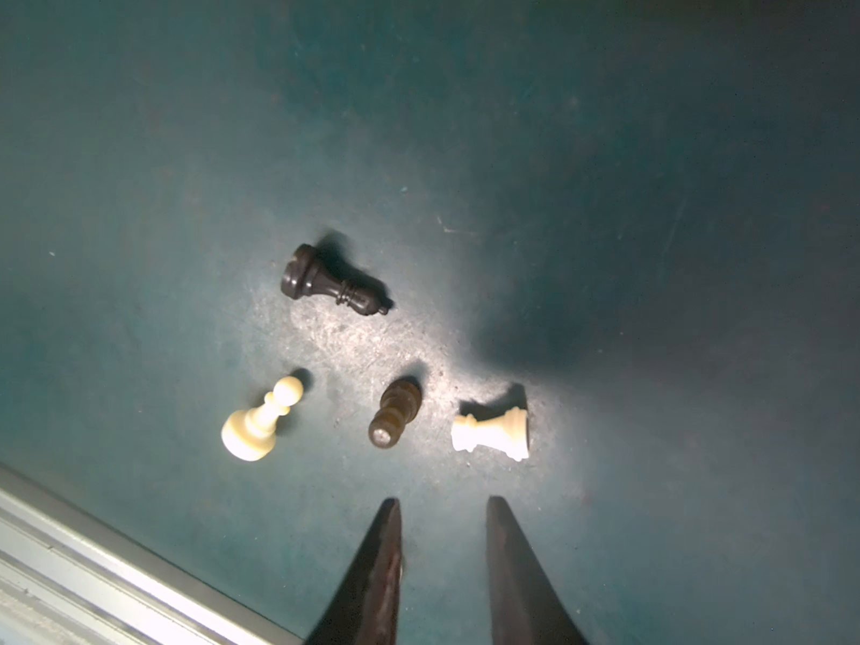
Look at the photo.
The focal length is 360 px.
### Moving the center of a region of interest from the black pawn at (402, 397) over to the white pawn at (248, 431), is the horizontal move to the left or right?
Left.

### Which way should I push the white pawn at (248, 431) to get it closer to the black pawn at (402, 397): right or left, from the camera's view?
Right.

